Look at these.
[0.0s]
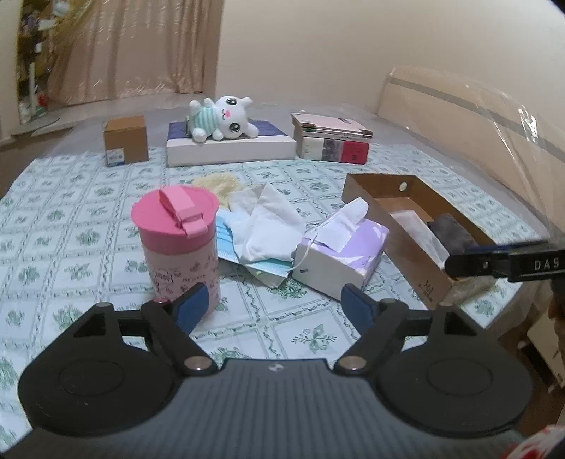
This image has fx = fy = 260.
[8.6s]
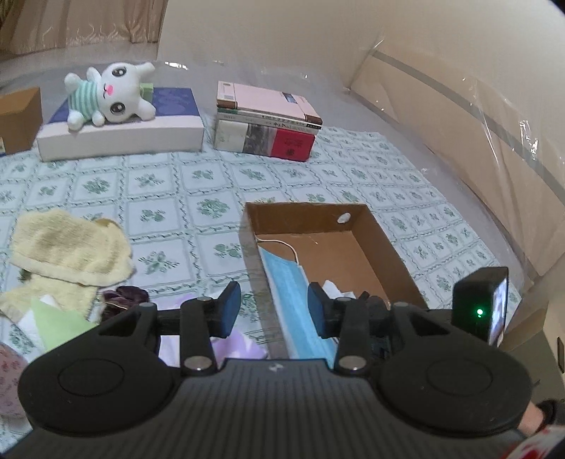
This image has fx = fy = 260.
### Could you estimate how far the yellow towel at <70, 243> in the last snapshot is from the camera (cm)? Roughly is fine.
25

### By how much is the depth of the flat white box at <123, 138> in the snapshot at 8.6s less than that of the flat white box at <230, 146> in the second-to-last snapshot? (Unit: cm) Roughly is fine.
23

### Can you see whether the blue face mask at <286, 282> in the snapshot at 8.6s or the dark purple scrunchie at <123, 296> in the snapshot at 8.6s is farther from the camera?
blue face mask

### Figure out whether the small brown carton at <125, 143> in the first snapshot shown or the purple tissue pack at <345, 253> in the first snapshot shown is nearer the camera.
purple tissue pack

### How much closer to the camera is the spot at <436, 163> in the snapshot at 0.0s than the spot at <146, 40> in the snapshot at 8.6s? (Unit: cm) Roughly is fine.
34

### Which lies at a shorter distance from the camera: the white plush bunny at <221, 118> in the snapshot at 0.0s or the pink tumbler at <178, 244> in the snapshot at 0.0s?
pink tumbler

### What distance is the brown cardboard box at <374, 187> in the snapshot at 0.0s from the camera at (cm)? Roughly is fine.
57

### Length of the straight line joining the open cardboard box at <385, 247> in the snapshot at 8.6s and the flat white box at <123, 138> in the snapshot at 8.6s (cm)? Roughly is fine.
49

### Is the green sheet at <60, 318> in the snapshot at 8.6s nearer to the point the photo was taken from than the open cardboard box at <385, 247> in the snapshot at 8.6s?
Yes

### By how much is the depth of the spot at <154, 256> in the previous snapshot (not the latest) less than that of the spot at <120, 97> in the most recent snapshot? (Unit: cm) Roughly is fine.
14

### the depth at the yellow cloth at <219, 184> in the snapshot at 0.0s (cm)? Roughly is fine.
42

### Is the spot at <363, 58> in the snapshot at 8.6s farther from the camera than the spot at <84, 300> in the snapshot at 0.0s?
Yes

